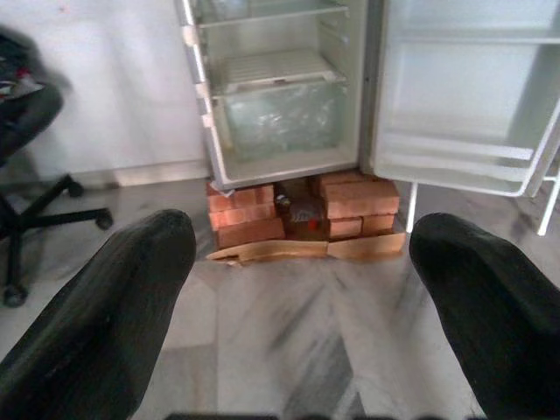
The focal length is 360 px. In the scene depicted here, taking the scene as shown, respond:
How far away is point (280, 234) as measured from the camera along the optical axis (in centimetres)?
111.2

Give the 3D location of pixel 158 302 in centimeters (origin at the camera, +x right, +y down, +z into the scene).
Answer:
(-2.8, 2.0, 7.9)

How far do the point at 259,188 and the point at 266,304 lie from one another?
34.3 cm

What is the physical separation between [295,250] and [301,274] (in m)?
0.07

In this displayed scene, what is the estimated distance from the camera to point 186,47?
0.80m

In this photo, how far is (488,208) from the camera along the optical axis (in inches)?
48.79

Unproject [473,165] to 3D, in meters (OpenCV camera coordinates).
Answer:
(0.454, -0.108, 0.841)

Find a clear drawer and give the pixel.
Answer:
[280, 118]

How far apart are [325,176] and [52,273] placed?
91.5 cm

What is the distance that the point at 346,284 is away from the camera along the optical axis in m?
1.02

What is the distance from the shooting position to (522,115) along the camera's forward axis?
0.80m

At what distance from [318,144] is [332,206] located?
0.23 m

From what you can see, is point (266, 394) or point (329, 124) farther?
point (329, 124)

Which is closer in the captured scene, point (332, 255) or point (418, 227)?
point (418, 227)

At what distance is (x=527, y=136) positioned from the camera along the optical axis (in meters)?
0.79

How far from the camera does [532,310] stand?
0.06 meters

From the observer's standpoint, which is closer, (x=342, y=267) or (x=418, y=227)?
(x=418, y=227)

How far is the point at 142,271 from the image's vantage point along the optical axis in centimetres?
7.0
